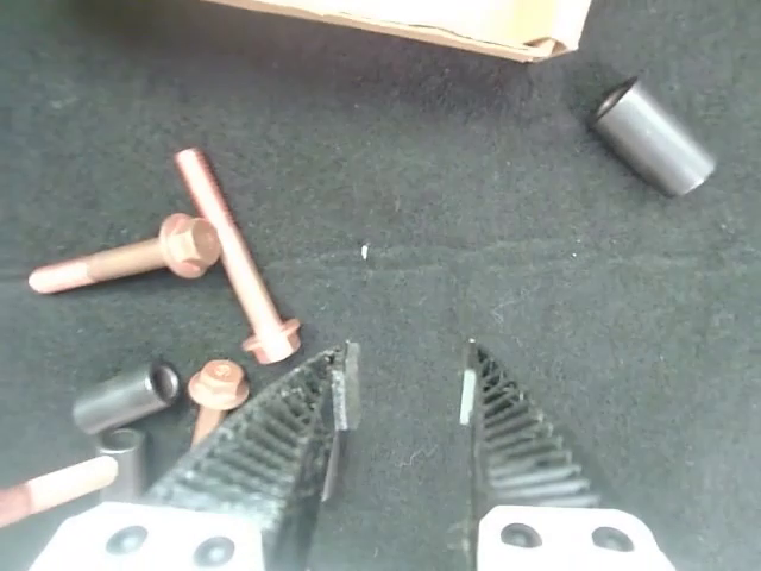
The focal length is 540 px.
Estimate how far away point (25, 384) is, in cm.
23.2
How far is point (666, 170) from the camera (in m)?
0.166
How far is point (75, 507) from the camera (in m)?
0.247
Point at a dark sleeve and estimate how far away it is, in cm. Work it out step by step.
Pixel: (653, 137)
Endpoints: (606, 96), (697, 187)
Size in the image = √((697 - 606)² + (187 - 96)²) = 129 px
Real size ≈ 3.9 cm
Distance from the camera = focal length × real size / size in the image = 540 × 3.9 / 129 = 16.3 cm
